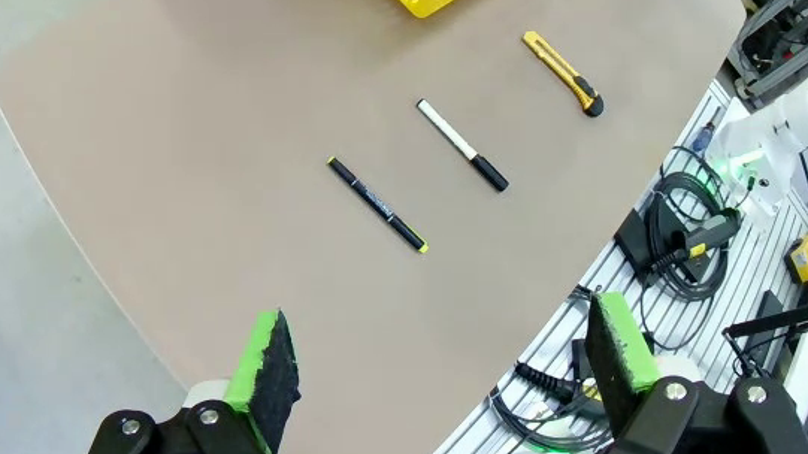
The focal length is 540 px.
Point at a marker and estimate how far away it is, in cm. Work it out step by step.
Pixel: (474, 157)
Endpoints: (418, 102), (504, 187)
Apparent span = √((504 − 418)² + (187 − 102)²) = 121 px
True span ≈ 13.5 cm
Distance from the camera = focal length × true span / apparent span = 540 × 13.5 / 121 = 60.2 cm
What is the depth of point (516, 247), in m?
0.578
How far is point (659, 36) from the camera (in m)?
0.812
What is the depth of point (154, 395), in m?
1.143
